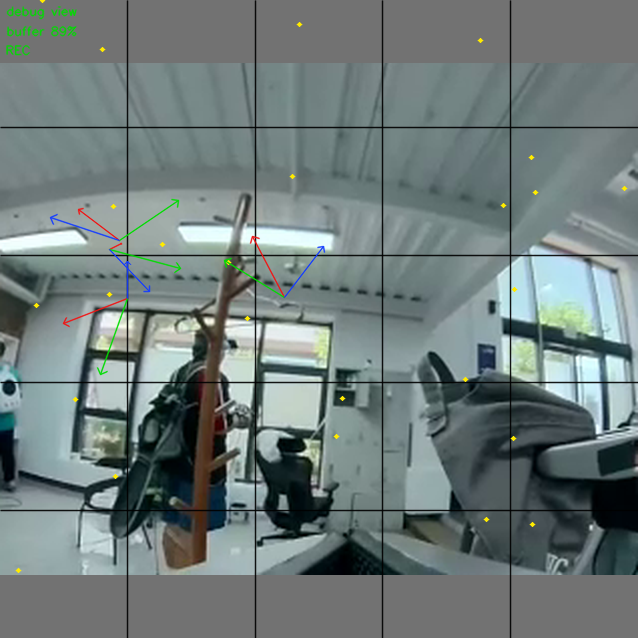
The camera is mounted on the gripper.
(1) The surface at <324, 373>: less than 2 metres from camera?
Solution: Nope
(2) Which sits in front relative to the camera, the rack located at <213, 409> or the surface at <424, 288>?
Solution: It's the rack located at <213, 409>.
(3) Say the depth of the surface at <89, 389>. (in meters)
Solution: The depth is 3.66 metres.
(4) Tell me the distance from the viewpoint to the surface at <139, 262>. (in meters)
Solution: 3.58 metres or so.
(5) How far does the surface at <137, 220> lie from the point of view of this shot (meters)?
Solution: Roughly 2.81 metres from the viewpoint.
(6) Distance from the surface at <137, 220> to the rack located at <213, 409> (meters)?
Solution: Around 2.93 metres.
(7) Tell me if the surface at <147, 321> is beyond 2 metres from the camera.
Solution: Yep
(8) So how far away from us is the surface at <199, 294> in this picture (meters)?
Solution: 3.89 metres from the camera.
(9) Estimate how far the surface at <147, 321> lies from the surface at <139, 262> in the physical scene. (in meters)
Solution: They're about 0.87 metres apart.
